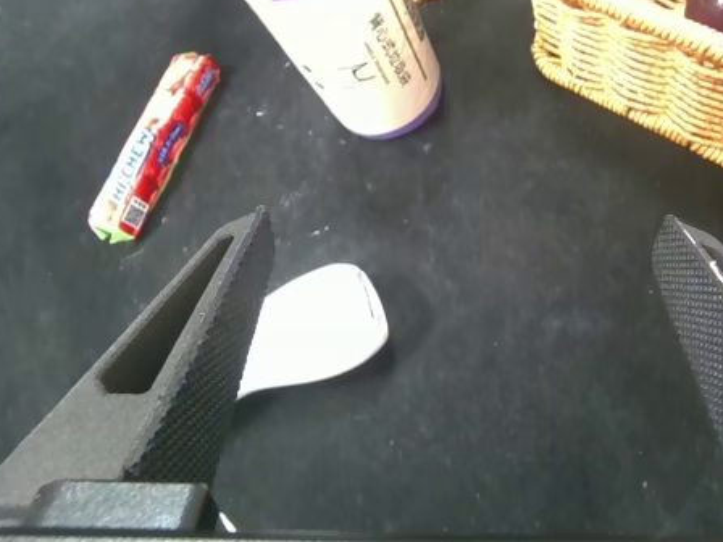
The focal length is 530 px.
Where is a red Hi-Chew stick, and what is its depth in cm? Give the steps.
Pixel: (149, 155)
Edges: (106, 238), (203, 55)
Span in the image = √((203 − 106)² + (238 − 55)²) = 207 px
Actual span ≈ 13.2 cm
Distance = focal length × actual span ÷ span in the image = 530 × 13.2 ÷ 207 = 33.8 cm
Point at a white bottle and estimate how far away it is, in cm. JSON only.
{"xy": [336, 8], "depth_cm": 21.0}
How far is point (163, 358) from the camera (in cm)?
8.9
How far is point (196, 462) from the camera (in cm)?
8.5
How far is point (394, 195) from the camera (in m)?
0.277
